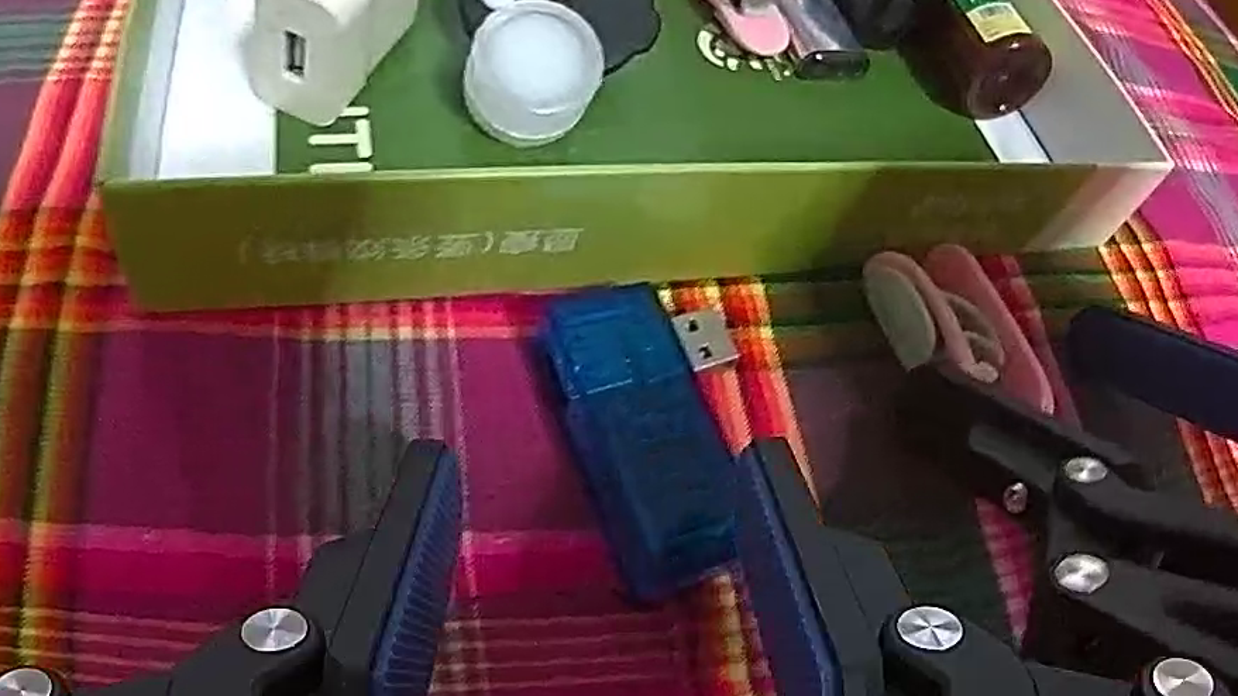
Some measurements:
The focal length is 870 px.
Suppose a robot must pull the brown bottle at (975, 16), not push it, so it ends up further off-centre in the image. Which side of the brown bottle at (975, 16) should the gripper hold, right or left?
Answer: right
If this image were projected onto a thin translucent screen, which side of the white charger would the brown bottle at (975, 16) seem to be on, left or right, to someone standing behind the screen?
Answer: left
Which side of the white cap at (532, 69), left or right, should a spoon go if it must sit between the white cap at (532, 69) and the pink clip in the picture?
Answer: right
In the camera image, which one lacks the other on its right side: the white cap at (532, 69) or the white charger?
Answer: the white cap
